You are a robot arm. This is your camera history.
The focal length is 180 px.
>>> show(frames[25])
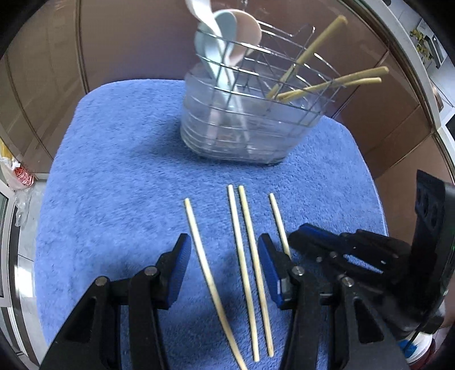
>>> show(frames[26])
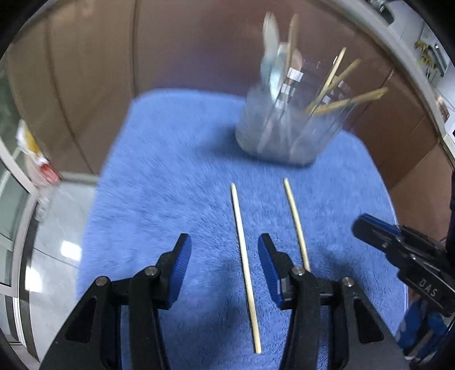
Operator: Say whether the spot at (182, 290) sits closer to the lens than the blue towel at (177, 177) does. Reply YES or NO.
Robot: YES
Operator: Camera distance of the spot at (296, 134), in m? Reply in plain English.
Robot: In camera coordinates, the spot at (296, 134) has a depth of 0.199 m.
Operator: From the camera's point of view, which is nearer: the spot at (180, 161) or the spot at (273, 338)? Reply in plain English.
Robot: In the comparison between the spot at (180, 161) and the spot at (273, 338), the closer to the camera is the spot at (273, 338).
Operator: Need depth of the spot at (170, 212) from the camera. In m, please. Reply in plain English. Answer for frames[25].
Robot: The camera depth at the spot at (170, 212) is 0.161 m.
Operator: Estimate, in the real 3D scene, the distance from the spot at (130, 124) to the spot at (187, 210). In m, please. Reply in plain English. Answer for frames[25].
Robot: The vector from the spot at (130, 124) to the spot at (187, 210) has a length of 0.139 m.
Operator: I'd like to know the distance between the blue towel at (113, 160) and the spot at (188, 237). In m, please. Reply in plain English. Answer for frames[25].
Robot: The 3D distance between the blue towel at (113, 160) and the spot at (188, 237) comes to 0.132 m.
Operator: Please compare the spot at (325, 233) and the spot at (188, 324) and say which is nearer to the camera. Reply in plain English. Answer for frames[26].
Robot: Of the spot at (325, 233) and the spot at (188, 324), the camera is closer to the spot at (188, 324).
